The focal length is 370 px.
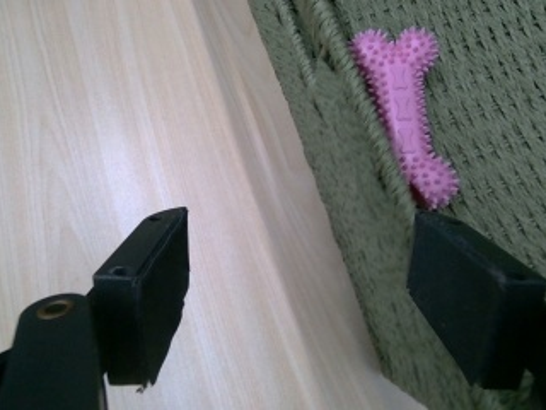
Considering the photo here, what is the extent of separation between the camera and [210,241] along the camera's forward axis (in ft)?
0.804

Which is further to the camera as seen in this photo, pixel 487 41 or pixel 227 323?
pixel 487 41

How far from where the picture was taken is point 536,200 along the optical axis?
237mm

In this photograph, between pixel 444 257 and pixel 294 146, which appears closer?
pixel 444 257

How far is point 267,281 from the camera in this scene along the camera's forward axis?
0.238 metres

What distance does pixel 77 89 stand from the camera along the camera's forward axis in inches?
10.87

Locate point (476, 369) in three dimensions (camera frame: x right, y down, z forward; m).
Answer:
(0.040, 0.032, 0.073)

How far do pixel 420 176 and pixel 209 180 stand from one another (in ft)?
0.442

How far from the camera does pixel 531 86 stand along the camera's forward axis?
255mm

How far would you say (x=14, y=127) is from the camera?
0.272 meters

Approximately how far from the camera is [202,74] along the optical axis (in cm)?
27.3

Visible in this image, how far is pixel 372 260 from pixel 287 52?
0.135 m

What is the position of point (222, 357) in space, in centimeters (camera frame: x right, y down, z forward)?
(-3.1, 9.5, 22.9)

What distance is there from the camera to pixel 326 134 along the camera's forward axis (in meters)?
0.188

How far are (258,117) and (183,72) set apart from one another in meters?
0.068

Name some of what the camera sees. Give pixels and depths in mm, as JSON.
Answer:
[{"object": "toy", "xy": [408, 111], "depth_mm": 224}, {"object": "counter", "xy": [96, 128], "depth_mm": 268}, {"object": "basket", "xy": [534, 128], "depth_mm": 249}]

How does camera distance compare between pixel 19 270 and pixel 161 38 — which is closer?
pixel 19 270

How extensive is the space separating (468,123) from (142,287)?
251 mm
